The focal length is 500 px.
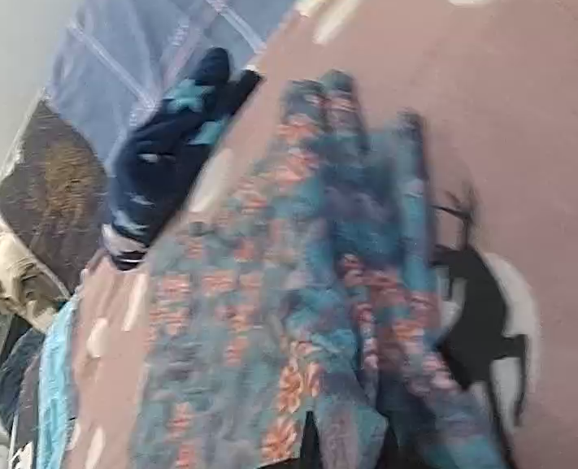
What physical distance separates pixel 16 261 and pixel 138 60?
82.3 cm

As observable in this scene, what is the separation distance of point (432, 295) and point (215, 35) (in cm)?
100.6

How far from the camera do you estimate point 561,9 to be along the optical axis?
15.0 cm

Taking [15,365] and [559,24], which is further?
[15,365]

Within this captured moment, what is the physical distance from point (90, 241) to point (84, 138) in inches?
11.91

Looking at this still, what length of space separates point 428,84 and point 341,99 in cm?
6.9

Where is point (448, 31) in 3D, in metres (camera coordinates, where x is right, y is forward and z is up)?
(0.072, 0.215, 0.099)

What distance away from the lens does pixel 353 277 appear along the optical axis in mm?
168

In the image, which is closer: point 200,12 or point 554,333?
point 554,333

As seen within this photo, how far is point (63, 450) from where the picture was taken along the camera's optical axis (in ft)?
2.57

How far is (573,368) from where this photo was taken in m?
0.11

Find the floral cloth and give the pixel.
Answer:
[256, 302]

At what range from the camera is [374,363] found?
0.460 feet

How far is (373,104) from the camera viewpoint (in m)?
0.26

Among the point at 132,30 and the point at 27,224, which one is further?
the point at 27,224

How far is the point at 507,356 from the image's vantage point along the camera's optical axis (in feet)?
0.42

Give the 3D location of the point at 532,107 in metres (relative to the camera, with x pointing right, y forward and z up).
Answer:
(0.081, 0.151, 0.045)

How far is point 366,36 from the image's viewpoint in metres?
0.30
